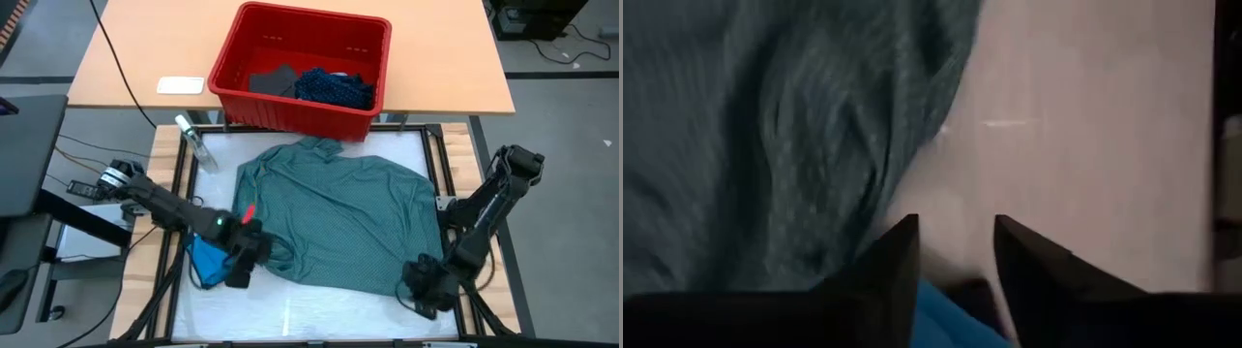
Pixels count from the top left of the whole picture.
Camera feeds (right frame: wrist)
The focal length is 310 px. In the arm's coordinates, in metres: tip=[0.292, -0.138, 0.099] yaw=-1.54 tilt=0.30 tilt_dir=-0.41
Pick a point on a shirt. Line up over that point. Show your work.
Shirt: at (769, 145)
Spot straight below the gripper: (931, 195)
Offset right in the picture ≈ -0.098 m
Offset up in the picture ≈ 0.033 m
Picture right, in the arm's axes = (cos(yaw), sin(yaw)) = (cos(-1.54), sin(-1.54)) = (0.031, -1.000)
Picture up, in the arm's axes = (-sin(yaw), cos(yaw)) = (1.000, 0.031)
Move = offset right × picture right + offset up × picture up = -0.098 × (0.031, -1.000) + 0.033 × (1.000, 0.031) = (0.030, 0.099) m
Target = tip + move = (0.292, -0.138) + (0.030, 0.099) = (0.322, -0.039) m
Distance to move = √(0.030² + 0.099²) = 0.103 m
Lined up before the move (within 0.02 m)? 0.103 ≥ 0.02, so no
